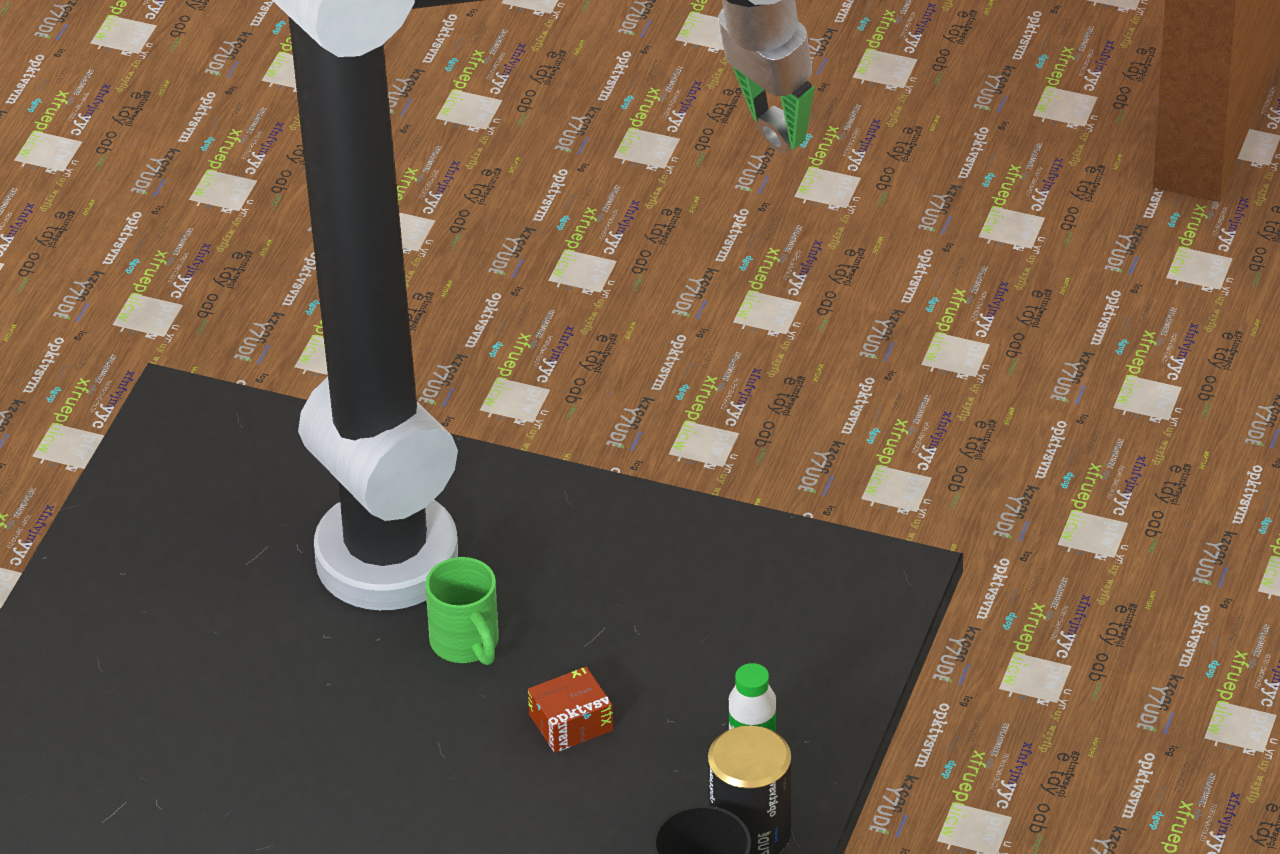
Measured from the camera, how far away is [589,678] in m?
4.805

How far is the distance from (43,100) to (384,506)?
2127 millimetres

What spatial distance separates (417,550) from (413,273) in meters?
1.674

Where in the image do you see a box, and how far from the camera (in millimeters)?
(570, 709), 4778 millimeters

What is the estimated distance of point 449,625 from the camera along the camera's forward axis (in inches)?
190.55

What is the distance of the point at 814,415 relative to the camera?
637.0cm

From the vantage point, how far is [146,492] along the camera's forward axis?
5.042 metres

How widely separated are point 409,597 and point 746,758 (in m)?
0.440

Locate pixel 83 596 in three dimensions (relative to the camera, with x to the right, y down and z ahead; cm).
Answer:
(-52.9, 16.1, 494.5)

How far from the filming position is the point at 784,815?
4.665 m

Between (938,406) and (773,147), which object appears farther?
(938,406)

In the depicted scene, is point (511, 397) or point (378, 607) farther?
point (511, 397)

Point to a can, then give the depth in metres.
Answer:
(753, 784), 4.614 metres

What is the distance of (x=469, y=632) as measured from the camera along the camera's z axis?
4.845 metres

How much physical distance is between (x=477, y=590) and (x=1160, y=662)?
1.405 meters

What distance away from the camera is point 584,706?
4.780m

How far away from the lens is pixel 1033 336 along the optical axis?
6.462 metres

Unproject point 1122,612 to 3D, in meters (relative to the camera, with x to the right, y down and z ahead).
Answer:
(0.568, 0.218, 6.123)

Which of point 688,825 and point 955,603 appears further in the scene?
point 955,603
